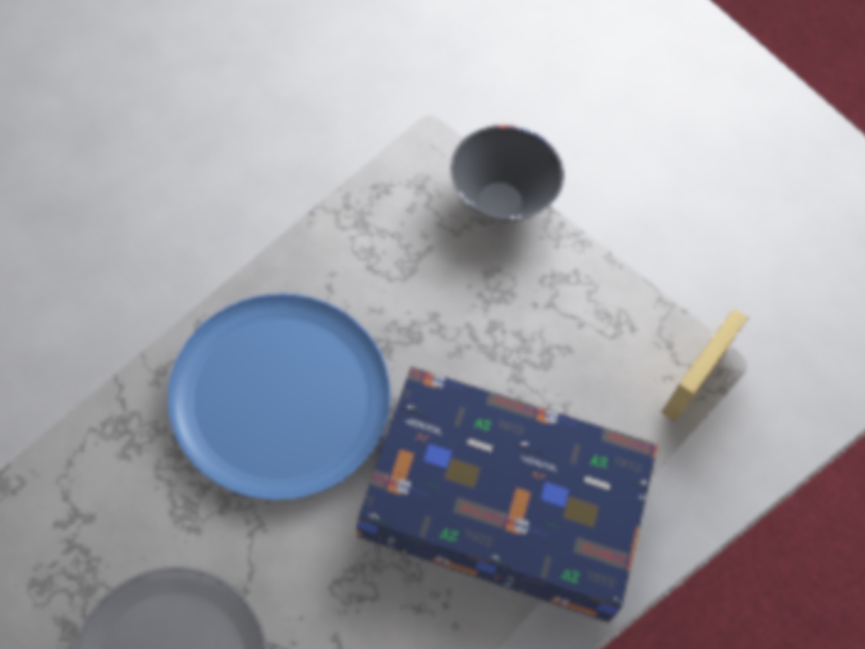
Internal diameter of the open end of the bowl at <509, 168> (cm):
8.7 centimeters
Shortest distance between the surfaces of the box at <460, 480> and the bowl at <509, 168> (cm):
14.0 centimeters
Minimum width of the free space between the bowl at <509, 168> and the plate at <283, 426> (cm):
12.7 centimeters
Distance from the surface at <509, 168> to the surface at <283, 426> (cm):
29.0 centimeters
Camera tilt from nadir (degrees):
27 degrees
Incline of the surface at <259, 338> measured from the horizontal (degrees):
0 degrees
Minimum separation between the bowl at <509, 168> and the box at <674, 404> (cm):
15.7 centimeters
